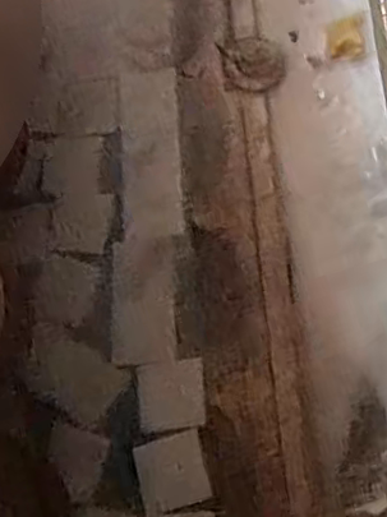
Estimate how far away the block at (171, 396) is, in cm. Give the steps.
Edges: (172, 361), (172, 430)
Physical span ≈ 5.0 cm
Span in the image = 430 − 361 = 69 px
Focal length ≈ 760 px
Depth = focal length × physical span / span in the image = 760 × 5.0 / 69 = 55.1 cm
